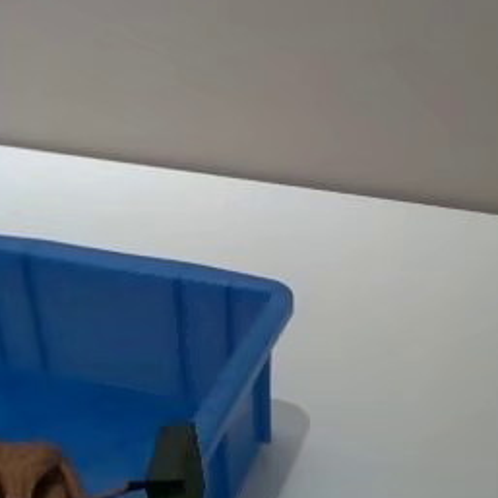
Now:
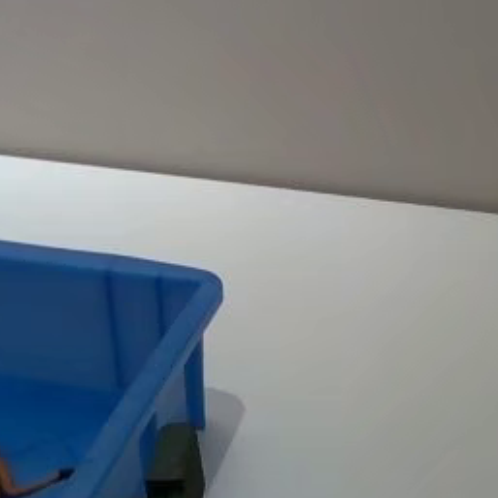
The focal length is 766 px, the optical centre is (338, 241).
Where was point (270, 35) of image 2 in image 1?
[337, 39]
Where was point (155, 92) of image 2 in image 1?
[221, 94]
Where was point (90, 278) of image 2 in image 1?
[159, 285]
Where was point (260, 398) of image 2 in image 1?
[327, 410]
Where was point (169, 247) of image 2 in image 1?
[233, 251]
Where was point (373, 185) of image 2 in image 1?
[438, 191]
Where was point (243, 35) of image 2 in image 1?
[310, 38]
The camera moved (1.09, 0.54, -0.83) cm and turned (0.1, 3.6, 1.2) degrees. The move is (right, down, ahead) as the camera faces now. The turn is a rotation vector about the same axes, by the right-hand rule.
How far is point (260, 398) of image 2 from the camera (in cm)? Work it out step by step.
In image 1: (327, 410)
Lens distortion: small
Without the rotation = (327, 410) rotated by (-0.1, -3.6, -1.2) degrees = (282, 413)
Shift in x = 282 - 260 = 22 px
Pixels from centre = 282 - 338 = -56 px
Depth = (focal length * move right - pixels from centre * move ahead) / shift = (766 * 1.09 - (-56) * (-0.83)) / 22 = (834.94 - 46.48) / 22 = 788.46 / 22 = 35.8 cm
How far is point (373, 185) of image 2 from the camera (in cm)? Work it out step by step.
In image 1: (438, 191)
Lens distortion: small
Without the rotation = (438, 191) rotated by (-0.1, -3.6, -1.2) degrees = (388, 191)
Shift in x = 388 - 373 = 15 px
Pixels from centre = 388 - 338 = 50 px
Depth = (focal length * move right - pixels from centre * move ahead) / shift = (766 * 1.09 - 50 * (-0.83)) / 15 = (834.94 - (-41.5)) / 15 = 876.44 / 15 = 58.4 cm
